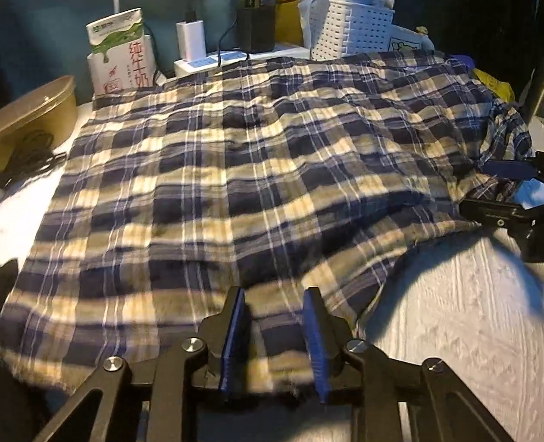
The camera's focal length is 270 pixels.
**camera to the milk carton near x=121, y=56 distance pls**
8.6 in

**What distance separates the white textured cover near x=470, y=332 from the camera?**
4.6 in

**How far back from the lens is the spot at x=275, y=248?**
5.5 in

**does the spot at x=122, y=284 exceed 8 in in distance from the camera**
no

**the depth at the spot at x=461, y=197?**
6.6 in

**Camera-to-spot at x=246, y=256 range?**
5.4 in

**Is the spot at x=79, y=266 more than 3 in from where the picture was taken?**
yes

